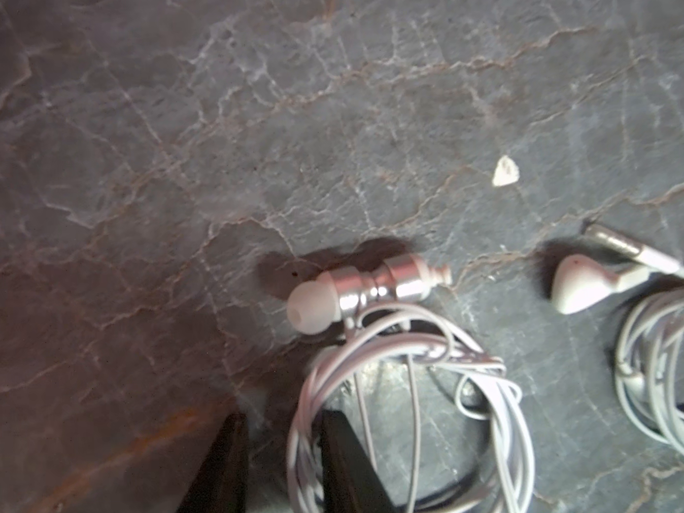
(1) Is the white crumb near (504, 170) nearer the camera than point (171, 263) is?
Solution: no
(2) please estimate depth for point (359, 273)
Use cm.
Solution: 9.4
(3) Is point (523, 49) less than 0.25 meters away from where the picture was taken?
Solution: yes
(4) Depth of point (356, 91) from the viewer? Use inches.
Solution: 3.7
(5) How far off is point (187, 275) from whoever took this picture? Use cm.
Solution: 8.8
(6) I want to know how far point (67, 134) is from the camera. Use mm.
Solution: 74
